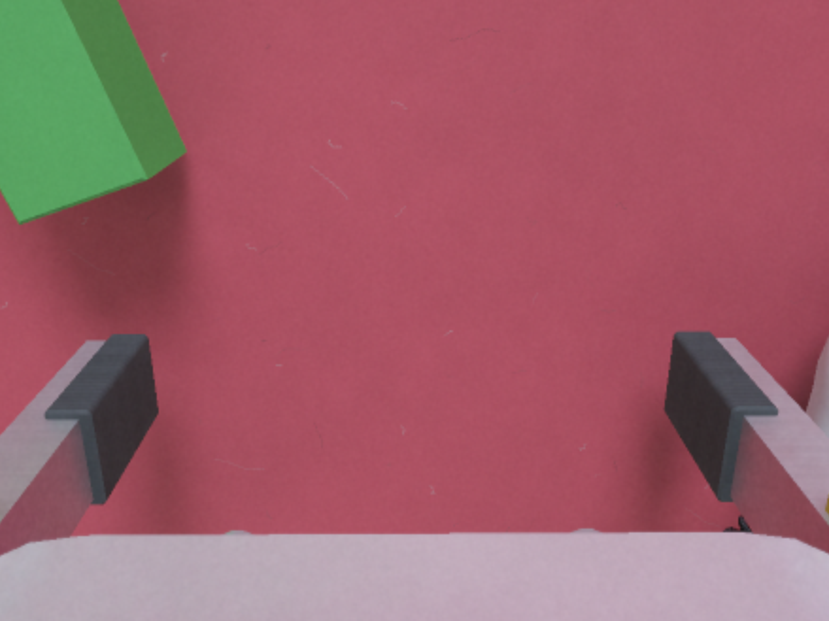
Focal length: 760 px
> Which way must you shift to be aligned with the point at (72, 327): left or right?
left
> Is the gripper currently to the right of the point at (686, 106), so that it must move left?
no
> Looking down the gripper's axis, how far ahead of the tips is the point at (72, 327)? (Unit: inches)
0.7 inches
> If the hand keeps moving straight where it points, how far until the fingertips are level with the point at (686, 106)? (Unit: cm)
1.4 centimeters
